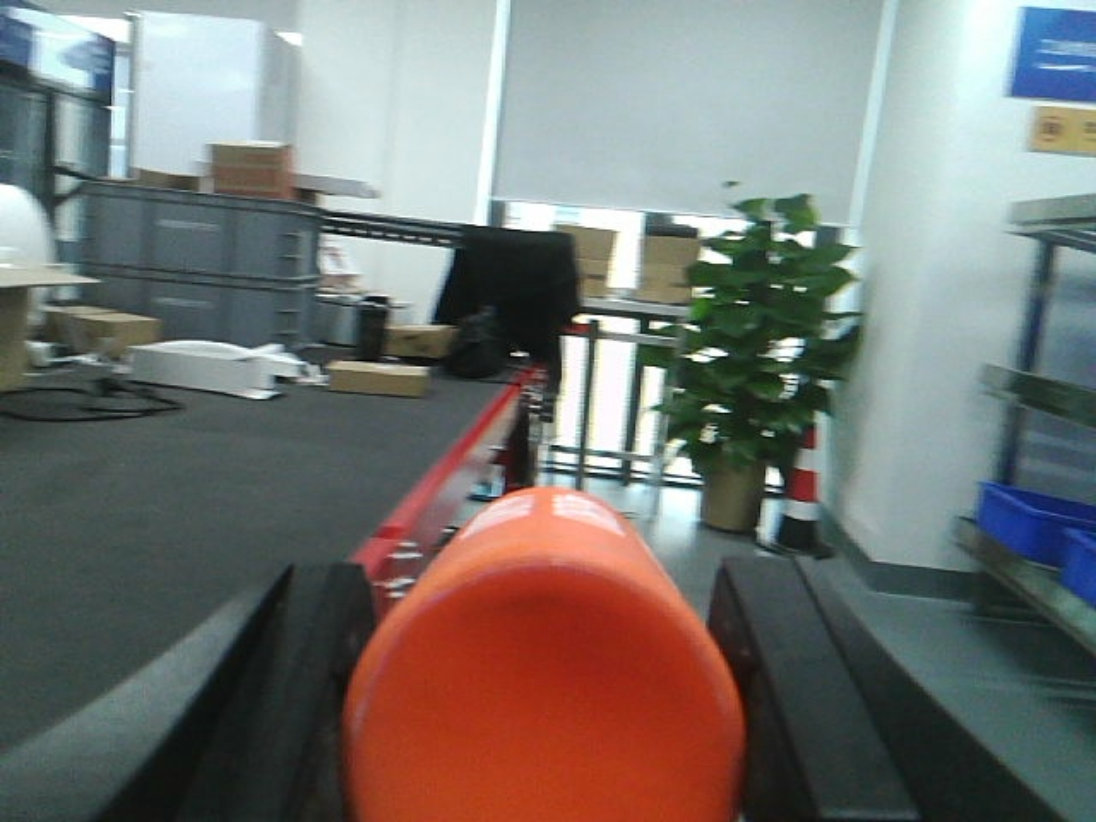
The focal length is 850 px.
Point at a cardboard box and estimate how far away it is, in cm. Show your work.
Location: (355, 377)
Edge pixels: (329, 374), (428, 382)
Apparent span = √((428 - 329)² + (382 - 374)²) = 99 px
Physical span ≈ 24.4 cm
Distance from the camera = focal length · physical span / apparent span = 850 · 24.4 / 99 = 209.5 cm
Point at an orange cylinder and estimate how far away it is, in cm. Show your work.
Location: (545, 684)
Edge pixels: (363, 655), (720, 655)
Apparent span = 720 - 363 = 357 px
Physical span ≈ 3.9 cm
Distance from the camera = focal length · physical span / apparent span = 850 · 3.9 / 357 = 9.3 cm
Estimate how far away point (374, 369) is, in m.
1.956
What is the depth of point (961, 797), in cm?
7.1
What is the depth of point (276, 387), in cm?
198.1
